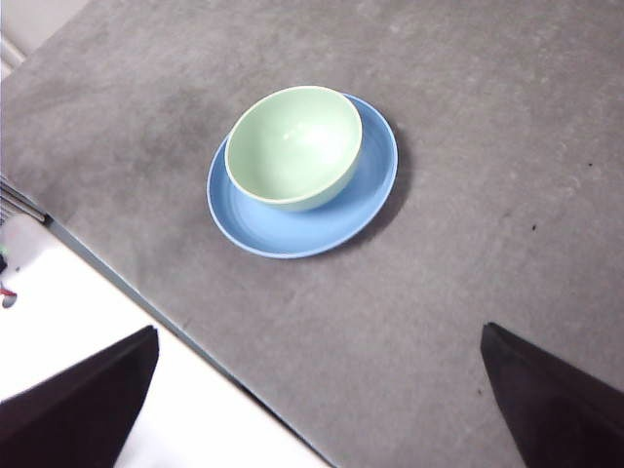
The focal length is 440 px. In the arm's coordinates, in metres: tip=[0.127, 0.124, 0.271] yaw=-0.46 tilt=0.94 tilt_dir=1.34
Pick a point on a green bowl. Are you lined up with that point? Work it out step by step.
Green bowl: at (293, 145)
Going straight down, the gripper lands at: (415, 436)
Error right in the picture ≈ -0.096 m
Error up in the picture ≈ 0.280 m
Picture right, in the arm's axes = (cos(yaw), sin(yaw)) = (cos(-0.46), sin(-0.46)) = (0.896, -0.444)
Picture up, in the arm's axes = (-sin(yaw), cos(yaw)) = (0.444, 0.896)
Move = error right · picture right + error up · picture up = -0.096 · (0.896, -0.444) + 0.280 · (0.444, 0.896) = (0.038, 0.294) m
Goal = tip + move = (0.127, 0.124) + (0.038, 0.294) = (0.165, 0.418) m
Distance to move = √(0.038² + 0.294²) = 0.296 m
Lined up (within 0.02 m)? 0.296 ≥ 0.02, so no
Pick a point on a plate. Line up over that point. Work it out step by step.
Plate: at (267, 231)
Going straight down, the gripper lands at: (415, 436)
Error right in the picture ≈ -0.125 m
Error up in the picture ≈ 0.186 m
Picture right, in the arm's axes = (cos(yaw), sin(yaw)) = (cos(-0.46), sin(-0.46)) = (0.896, -0.444)
Picture up, in the arm's axes = (-sin(yaw), cos(yaw)) = (0.444, 0.896)
Move = error right · picture right + error up · picture up = -0.125 · (0.896, -0.444) + 0.186 · (0.444, 0.896) = (-0.029, 0.222) m
Goal = tip + move = (0.127, 0.124) + (-0.029, 0.222) = (0.098, 0.346) m
Distance to move = √((-0.029)² + 0.222²) = 0.224 m
Lined up already (within 0.02 m)? 0.224 ≥ 0.02, so no
